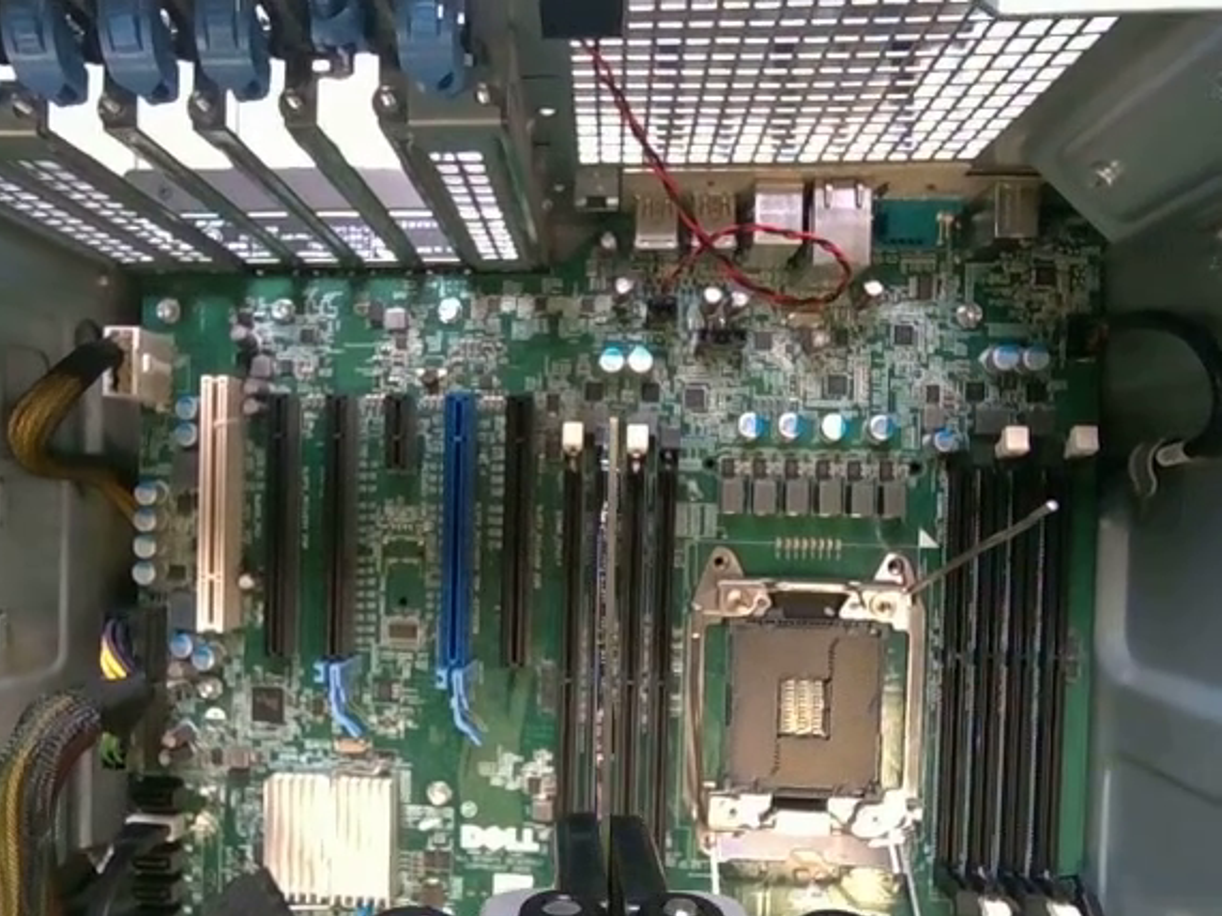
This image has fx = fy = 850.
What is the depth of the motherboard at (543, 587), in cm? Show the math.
True span ≈ 31.8 cm
Edges: (135, 579), (1091, 600)
Span in pixels = √((1091 - 135)² + (600 - 579)²) = 956 px
Distance from the camera = focal length × true span / span in pixels = 850 × 31.8 / 956 = 28.3 cm
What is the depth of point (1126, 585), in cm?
26.1
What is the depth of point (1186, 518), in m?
0.233
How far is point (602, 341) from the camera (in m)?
0.284
